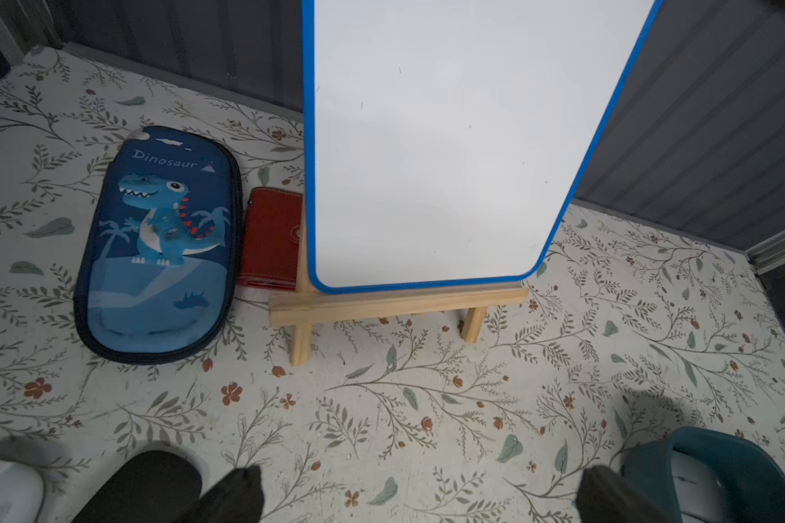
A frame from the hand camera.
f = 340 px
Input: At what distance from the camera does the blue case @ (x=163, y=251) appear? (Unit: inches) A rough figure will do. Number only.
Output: 11
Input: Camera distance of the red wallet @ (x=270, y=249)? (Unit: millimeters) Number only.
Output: 330
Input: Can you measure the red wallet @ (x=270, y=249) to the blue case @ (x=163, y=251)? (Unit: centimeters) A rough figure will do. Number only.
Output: 8
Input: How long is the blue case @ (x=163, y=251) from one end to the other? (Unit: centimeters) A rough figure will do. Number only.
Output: 22
